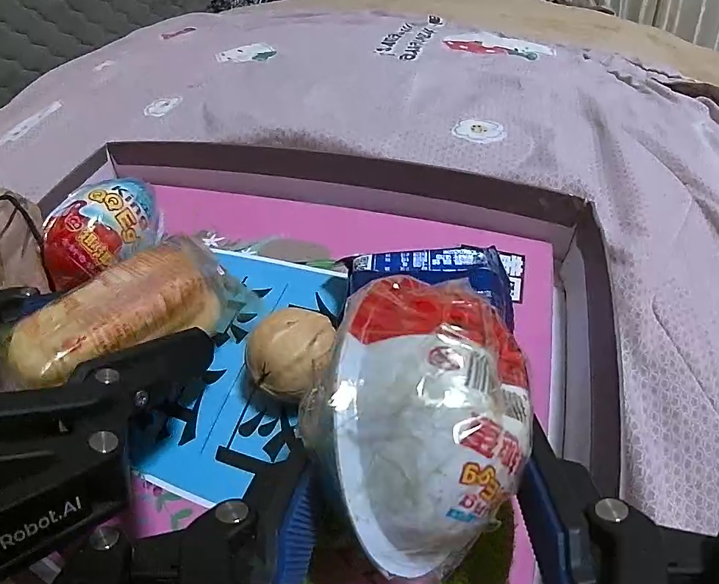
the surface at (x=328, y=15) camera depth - 59 centimetres
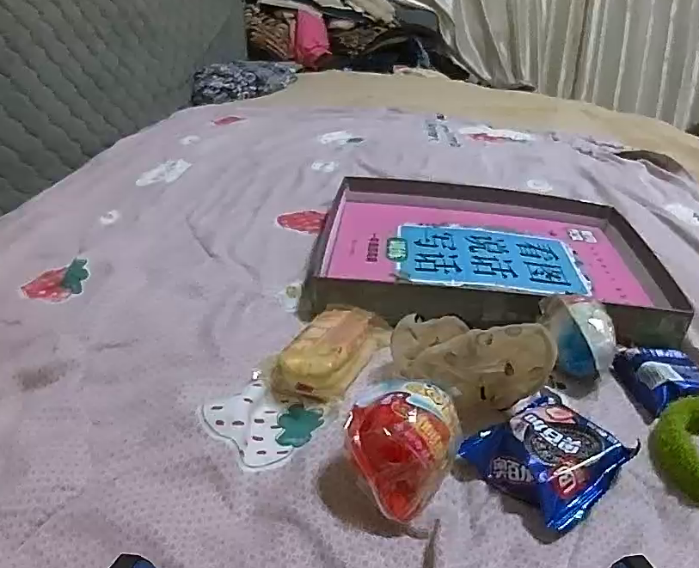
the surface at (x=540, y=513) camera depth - 22 centimetres
